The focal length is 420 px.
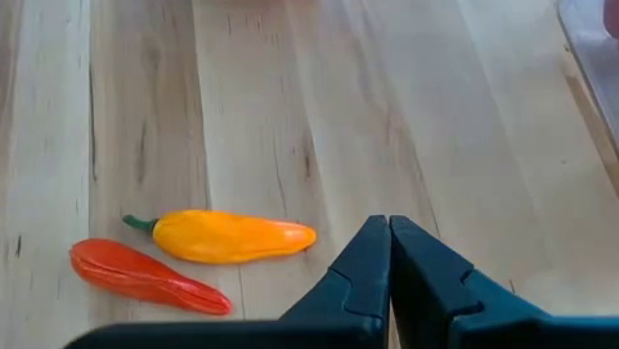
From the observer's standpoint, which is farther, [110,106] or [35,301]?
[110,106]

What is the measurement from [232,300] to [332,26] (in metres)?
0.133

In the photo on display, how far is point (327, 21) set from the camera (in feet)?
0.665

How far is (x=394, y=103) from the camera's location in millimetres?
189

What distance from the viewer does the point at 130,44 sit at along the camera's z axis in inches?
7.52

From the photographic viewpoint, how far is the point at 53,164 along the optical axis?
0.559 feet

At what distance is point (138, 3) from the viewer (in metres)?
0.199

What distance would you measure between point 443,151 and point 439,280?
0.124 m

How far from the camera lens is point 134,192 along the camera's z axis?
0.168 metres

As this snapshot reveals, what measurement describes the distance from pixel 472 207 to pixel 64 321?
0.159 meters

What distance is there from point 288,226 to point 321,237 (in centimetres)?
1.5

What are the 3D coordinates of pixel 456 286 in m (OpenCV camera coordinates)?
(0.024, 0.018, 0.065)

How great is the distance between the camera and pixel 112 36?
0.192 meters

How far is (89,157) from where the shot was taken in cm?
17.2

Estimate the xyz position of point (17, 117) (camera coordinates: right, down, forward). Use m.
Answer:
(-0.114, -0.023, 0.176)

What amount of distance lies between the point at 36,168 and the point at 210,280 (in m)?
0.080

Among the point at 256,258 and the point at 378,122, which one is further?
the point at 378,122

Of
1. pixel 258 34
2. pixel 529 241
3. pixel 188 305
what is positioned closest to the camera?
pixel 188 305

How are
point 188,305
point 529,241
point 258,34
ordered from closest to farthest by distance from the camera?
point 188,305 < point 529,241 < point 258,34

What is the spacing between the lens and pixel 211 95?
18.5 centimetres

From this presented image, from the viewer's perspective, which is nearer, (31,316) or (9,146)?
(31,316)

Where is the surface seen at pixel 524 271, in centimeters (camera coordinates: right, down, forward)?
(9.0, 4.0, 16.6)

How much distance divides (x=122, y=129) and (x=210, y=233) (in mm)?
61
